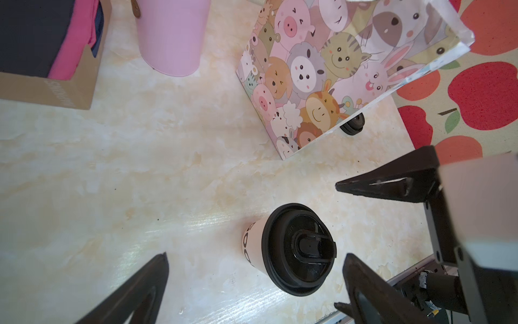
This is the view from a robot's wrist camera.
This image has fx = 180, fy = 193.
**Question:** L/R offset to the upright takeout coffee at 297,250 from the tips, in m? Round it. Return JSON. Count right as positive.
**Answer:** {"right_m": 0.05}

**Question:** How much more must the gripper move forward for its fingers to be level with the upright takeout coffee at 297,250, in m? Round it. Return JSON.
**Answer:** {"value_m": 0.07}

